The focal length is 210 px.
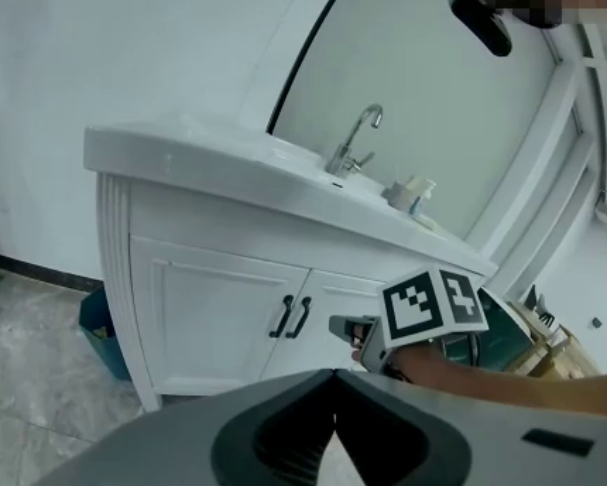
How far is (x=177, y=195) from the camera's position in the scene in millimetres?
261

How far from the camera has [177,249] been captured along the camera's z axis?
0.296m

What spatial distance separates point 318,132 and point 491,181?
131.1 centimetres

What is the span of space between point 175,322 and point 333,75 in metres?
0.959

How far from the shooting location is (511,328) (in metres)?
0.592

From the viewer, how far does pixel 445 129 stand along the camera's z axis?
92.9cm

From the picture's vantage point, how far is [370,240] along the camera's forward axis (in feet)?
1.212

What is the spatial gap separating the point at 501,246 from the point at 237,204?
2419mm

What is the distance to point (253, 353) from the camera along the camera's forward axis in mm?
463

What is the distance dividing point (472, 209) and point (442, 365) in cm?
159.5

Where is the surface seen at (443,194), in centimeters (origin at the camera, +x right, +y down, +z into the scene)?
(84.5, -32.0, 113.7)

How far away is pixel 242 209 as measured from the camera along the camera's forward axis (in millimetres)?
293

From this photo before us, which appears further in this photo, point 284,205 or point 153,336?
point 153,336

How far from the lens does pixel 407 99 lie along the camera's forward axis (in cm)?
82.9

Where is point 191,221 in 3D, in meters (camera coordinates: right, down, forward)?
(-0.154, -0.032, 0.282)

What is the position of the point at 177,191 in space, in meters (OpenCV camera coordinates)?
(-0.162, -0.068, 0.258)

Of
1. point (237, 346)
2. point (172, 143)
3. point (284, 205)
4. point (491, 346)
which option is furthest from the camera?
point (491, 346)

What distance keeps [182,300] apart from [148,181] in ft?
0.665

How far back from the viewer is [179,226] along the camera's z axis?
281mm

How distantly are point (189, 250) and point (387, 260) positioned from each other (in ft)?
1.158

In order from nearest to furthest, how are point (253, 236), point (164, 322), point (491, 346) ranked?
point (253, 236) < point (164, 322) < point (491, 346)

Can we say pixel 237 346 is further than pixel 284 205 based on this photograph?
Yes

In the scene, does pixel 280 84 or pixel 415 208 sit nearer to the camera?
pixel 280 84
